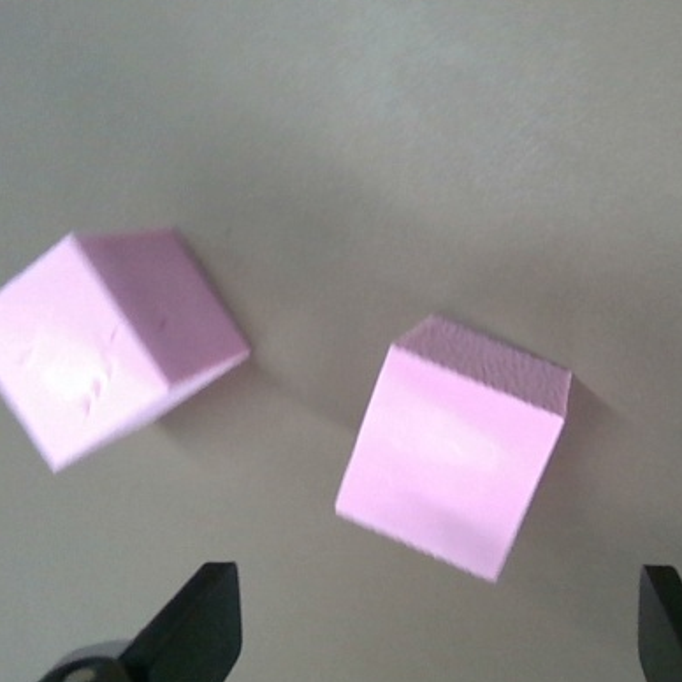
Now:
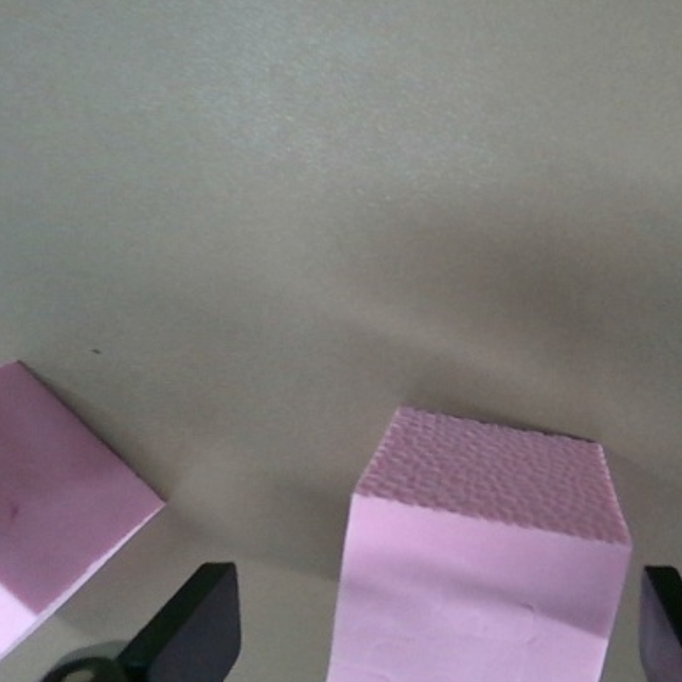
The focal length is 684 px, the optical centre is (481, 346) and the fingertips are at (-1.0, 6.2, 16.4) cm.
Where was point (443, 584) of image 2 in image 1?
[436, 420]
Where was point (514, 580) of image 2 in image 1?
[484, 426]
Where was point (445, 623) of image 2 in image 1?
[432, 446]
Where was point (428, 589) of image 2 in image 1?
[425, 422]
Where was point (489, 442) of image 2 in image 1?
[490, 348]
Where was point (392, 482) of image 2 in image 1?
[417, 347]
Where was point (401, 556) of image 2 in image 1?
[412, 395]
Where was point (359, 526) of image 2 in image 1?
[389, 368]
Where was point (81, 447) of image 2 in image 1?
[206, 295]
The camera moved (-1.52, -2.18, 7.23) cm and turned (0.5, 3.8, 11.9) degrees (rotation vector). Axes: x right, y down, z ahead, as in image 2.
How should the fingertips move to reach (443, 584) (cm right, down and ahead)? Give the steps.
In image 1: (436, 420)
Lens distortion: small
Corrected for the turn = (436, 420) rotated by (-0.5, -3.8, -11.9) degrees = (407, 439)
Disparity in y = 439 − 584 = -145 px
Pixels from centre = 439 − 346 = 93 px
Depth = (focal length × move down − pixels from centre × move ahead) / disparity = (684 × (-2.18) − 93 × 7.23) / (-145) = (-1491.12 − 672.39) / (-145) = -2163.51 / (-145) = 14.9 cm
Right of the camera = (x − centre x) × depth / focal length = (443 − 481) × 14.9 / 684 = -0.8 cm
Down from the camera = (y − centre y) × depth / focal length = (584 − 346) × 14.9 / 684 = 5.2 cm
Offset = (right, down, depth) − fingertips = (-0.8, 5.2, 14.9) − (-1.0, 6.2, 16.4) = (0.2, -1.0, -1.5) cm
Between the fingers? maybe
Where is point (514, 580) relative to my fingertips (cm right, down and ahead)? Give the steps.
In image 1: (484, 426)
Lens distortion: small
Corrected for the turn = (484, 426) rotated by (-0.5, -3.8, -11.9) degrees = (456, 434)
Disparity in y = 434 − 580 = -146 px
Pixels from centre = 434 − 346 = 88 px
Depth = (focal length × move down − pixels from centre × move ahead) / disparity = (684 × (-2.18) − 88 × 7.23) / (-146) = (-1491.12 − 636.24) / (-146) = -2127.36 / (-146) = 14.6 cm
Right of the camera = (x − centre x) × depth / focal length = (514 − 481) × 14.6 / 684 = 0.7 cm
Down from the camera = (y − centre y) × depth / focal length = (580 − 346) × 14.6 / 684 = 5.0 cm
Offset = (right, down, depth) − fingertips = (0.7, 5.0, 14.6) − (-1.0, 6.2, 16.4) = (1.7, -1.2, -1.8) cm
Between the fingers? maybe
